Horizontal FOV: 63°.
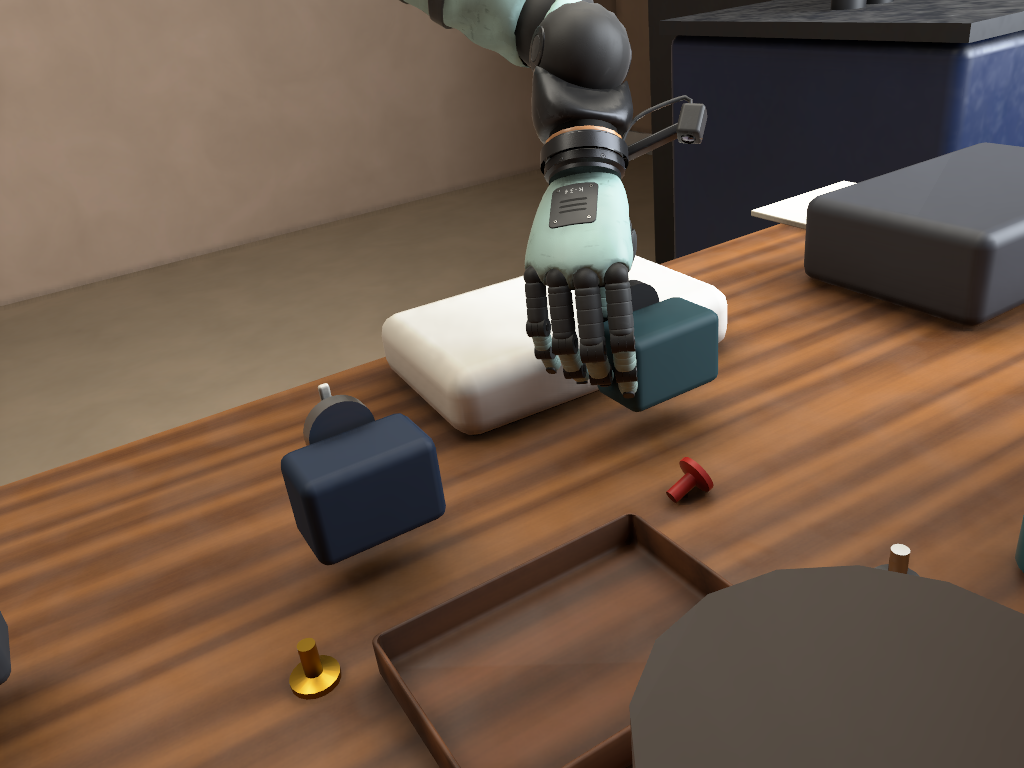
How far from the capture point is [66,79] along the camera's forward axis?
364.9 centimetres

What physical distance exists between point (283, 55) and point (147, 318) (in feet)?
4.996

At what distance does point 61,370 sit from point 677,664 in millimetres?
3434

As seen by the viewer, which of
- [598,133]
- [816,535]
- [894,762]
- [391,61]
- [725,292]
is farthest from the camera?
[391,61]

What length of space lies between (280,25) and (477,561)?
4098 mm

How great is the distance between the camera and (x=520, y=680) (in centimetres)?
43.8

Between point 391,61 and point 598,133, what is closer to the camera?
point 598,133

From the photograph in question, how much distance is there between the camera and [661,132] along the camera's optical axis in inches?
24.50

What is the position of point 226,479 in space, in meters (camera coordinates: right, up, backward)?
(-0.225, -0.075, -0.655)

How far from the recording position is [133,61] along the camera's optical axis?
375.7 centimetres

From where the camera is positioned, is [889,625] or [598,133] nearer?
[889,625]

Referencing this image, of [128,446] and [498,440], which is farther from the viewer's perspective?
[128,446]

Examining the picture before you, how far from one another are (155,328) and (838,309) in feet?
10.152

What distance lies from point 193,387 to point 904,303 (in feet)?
8.201

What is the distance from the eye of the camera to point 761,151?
5.967 ft

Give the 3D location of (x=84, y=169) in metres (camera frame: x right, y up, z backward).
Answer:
(-1.955, 0.981, -3.805)

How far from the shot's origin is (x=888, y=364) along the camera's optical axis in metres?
0.704

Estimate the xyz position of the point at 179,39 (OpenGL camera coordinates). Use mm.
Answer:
(-1527, 1582, -3822)

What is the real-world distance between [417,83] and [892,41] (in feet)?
11.047

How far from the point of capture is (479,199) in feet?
15.028

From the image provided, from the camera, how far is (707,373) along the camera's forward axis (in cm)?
63.5

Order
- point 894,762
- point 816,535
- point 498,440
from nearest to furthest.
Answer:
point 894,762 → point 816,535 → point 498,440

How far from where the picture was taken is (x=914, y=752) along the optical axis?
7.1 cm
